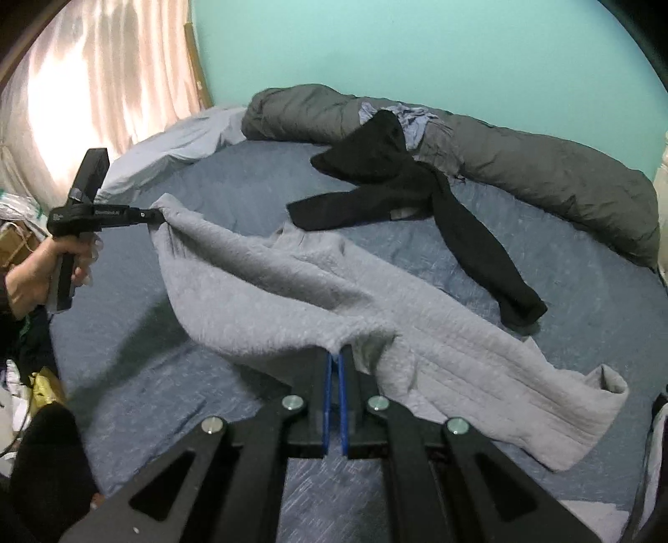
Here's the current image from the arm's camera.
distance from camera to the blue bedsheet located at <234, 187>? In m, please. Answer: About 0.726 metres
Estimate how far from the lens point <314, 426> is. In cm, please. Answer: About 7.4 centimetres
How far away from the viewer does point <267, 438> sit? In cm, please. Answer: About 6.5 centimetres
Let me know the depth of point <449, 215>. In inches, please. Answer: About 19.3 inches
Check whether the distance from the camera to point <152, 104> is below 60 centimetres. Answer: No
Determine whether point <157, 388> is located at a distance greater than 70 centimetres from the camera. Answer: No
